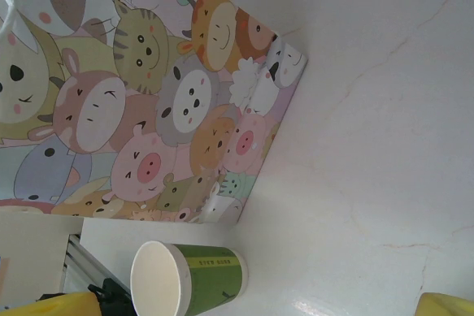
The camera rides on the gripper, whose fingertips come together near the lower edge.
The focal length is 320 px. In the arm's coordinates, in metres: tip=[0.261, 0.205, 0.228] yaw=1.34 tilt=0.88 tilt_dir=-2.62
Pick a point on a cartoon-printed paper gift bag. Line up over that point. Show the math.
Cartoon-printed paper gift bag: pixel (139, 111)
Going straight down, the gripper lands at: (426, 263)
Error right in the picture ≈ -0.135 m
Error up in the picture ≈ 0.107 m
Picture right, in the arm's axes = (cos(yaw), sin(yaw)) = (cos(1.34), sin(1.34)) = (0.229, 0.973)
Picture up, in the arm's axes = (-sin(yaw), cos(yaw)) = (-0.973, 0.229)
Move = error right × picture right + error up × picture up = -0.135 × (0.229, 0.973) + 0.107 × (-0.973, 0.229) = (-0.135, -0.107) m
New position = tip + move = (0.261, 0.205) + (-0.135, -0.107) = (0.126, 0.098) m
Length of the move = √((-0.135)² + (-0.107)²) = 0.172 m
Lined up to begin with (within 0.02 m)? 0.172 ≥ 0.02, so no
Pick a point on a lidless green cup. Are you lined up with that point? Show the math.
Lidless green cup: pixel (179, 282)
Going straight down, the gripper lands at: (426, 263)
Error right in the picture ≈ -0.179 m
Error up in the picture ≈ -0.020 m
Picture right, in the arm's axes = (cos(yaw), sin(yaw)) = (cos(1.34), sin(1.34)) = (0.229, 0.973)
Picture up, in the arm's axes = (-sin(yaw), cos(yaw)) = (-0.973, 0.229)
Move = error right × picture right + error up × picture up = -0.179 × (0.229, 0.973) + (-0.020) × (-0.973, 0.229) = (-0.022, -0.179) m
New position = tip + move = (0.261, 0.205) + (-0.022, -0.179) = (0.239, 0.026) m
Length of the move = √((-0.022)² + (-0.179)²) = 0.180 m
Lined up (within 0.02 m)? 0.180 ≥ 0.02, so no
